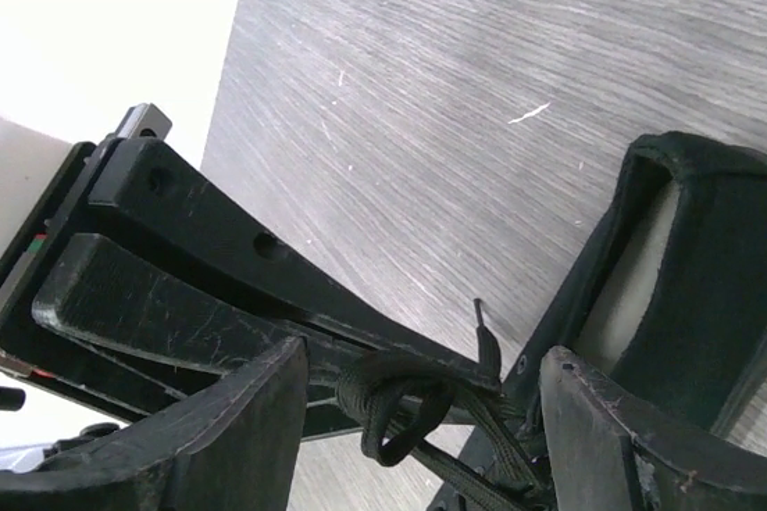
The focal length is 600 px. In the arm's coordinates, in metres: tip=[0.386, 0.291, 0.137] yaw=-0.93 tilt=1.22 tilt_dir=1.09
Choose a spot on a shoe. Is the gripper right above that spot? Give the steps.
Shoe: pixel (689, 290)
Where the gripper would land: (670, 356)
Error right in the picture: about 0.038 m
Error up in the picture: about 0.017 m
Picture right, in the arm's axes = (cos(yaw), sin(yaw)) = (cos(-0.93), sin(-0.93)) = (0.598, -0.802)
Picture up, in the arm's axes = (-sin(yaw), cos(yaw)) = (0.802, 0.598)
Move = error right * picture right + error up * picture up = 0.038 * (0.598, -0.802) + 0.017 * (0.802, 0.598) = (0.036, -0.020) m
Goal = tip + move = (0.386, 0.291) + (0.036, -0.020) = (0.422, 0.271) m
Distance to move = sqrt(0.036^2 + (-0.020)^2) = 0.041 m
Lined up (within 0.02 m)? 0.041 >= 0.02, so no
